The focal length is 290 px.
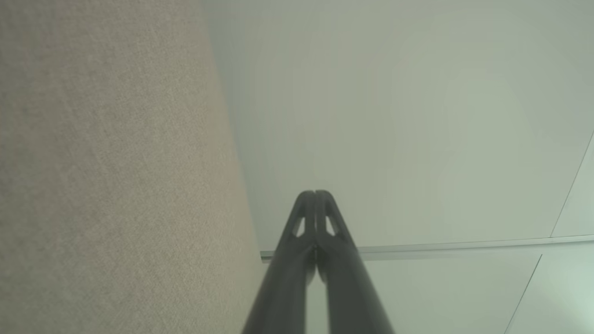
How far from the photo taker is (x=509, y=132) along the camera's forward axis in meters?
0.600

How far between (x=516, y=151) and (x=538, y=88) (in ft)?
0.480

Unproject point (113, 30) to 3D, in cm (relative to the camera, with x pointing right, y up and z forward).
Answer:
(-11.6, 8.6, 18.2)

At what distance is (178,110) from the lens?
0.845 feet

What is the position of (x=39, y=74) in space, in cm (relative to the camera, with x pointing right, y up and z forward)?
(-12.1, 4.4, 13.6)

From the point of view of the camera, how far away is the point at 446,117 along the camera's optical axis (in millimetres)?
614

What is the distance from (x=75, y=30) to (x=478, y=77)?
2.148 ft

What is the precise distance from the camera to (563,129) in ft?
1.874

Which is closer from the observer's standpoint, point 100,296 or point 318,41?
point 100,296

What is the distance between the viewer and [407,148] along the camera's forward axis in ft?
2.191

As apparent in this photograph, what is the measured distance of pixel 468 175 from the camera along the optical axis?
669 mm

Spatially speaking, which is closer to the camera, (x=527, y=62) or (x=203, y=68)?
(x=203, y=68)

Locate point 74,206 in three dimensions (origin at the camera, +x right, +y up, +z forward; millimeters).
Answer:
(-117, -21, 156)

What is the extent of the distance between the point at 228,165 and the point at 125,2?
217mm

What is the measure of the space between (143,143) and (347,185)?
0.589 metres

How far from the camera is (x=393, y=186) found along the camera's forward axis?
2.387 feet

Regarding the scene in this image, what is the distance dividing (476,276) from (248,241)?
2.424 feet

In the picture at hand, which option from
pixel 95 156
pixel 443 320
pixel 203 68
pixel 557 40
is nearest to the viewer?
pixel 95 156

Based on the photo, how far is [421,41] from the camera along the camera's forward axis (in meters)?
0.550

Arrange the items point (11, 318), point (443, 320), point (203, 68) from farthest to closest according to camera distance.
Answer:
point (443, 320) → point (203, 68) → point (11, 318)

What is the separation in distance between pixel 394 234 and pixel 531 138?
1.361 ft

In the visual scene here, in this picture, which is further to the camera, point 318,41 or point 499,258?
point 499,258

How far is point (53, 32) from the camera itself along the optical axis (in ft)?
0.467
